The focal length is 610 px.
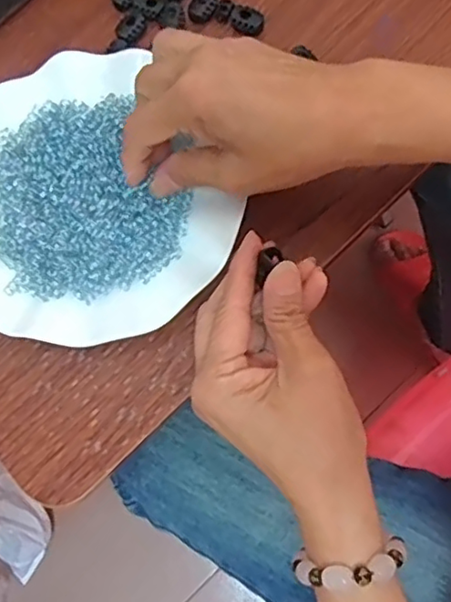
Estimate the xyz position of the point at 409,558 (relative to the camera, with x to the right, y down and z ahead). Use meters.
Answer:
(0.125, 0.176, 0.428)

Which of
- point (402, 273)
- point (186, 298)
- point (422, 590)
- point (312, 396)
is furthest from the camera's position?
point (402, 273)

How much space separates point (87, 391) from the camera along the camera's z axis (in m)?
0.359

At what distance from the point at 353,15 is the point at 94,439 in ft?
1.030

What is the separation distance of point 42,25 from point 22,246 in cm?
17.1

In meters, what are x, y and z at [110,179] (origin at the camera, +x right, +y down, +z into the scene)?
(-0.067, -0.071, 0.351)

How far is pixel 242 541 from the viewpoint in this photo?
1.390 ft

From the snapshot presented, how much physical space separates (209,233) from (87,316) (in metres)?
0.084

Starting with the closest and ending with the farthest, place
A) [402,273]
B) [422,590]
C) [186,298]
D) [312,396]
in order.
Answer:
[312,396] → [186,298] → [422,590] → [402,273]

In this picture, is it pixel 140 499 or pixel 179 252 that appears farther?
pixel 140 499

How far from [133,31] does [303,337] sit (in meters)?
0.245

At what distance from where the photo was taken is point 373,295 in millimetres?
871

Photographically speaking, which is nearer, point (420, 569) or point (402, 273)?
point (420, 569)

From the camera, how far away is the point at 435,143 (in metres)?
0.296

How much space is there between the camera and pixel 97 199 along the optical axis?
0.347 meters

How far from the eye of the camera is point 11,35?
1.369ft

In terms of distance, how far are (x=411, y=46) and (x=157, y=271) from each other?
0.221 meters

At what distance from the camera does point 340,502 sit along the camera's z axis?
0.280 meters

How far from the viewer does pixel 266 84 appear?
0.286 m

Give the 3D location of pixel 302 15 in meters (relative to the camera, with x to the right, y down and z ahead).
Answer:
(0.051, -0.191, 0.404)

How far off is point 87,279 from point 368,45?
0.235 metres

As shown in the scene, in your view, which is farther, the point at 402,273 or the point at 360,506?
the point at 402,273

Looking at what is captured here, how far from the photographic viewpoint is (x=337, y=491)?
0.917ft
